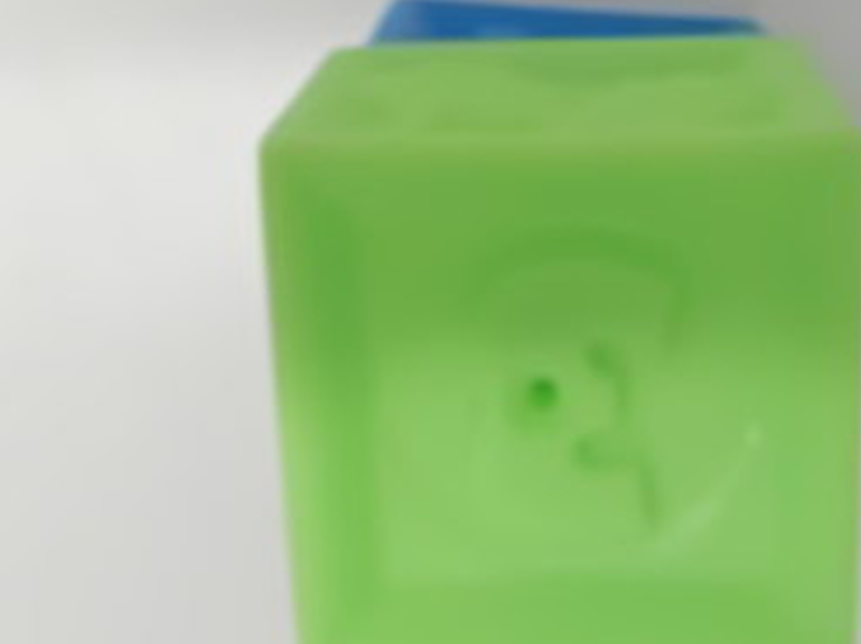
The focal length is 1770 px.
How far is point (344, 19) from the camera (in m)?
0.260
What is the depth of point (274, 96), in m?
0.264
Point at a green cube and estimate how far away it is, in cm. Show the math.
Position in the image: (568, 278)
Edge pixels: (277, 363), (858, 354)
Apparent size = sqrt((858 - 277)^2 + (363 - 354)^2) = 581 px
Real size ≈ 5.4 cm
Depth = focal length * real size / apparent size = 1770 * 5.4 / 581 = 16.5 cm
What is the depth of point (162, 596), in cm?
28.7
